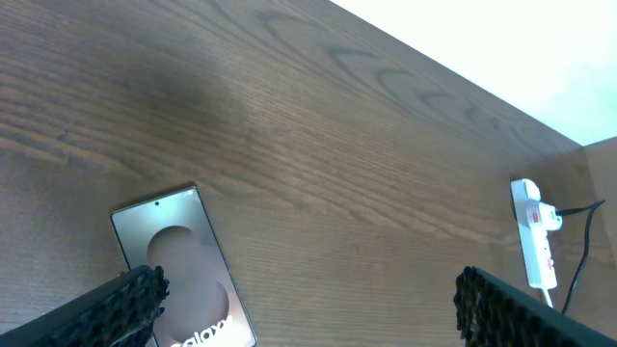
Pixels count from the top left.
From the fingertips, the distance to the phone comes to 228 millimeters.
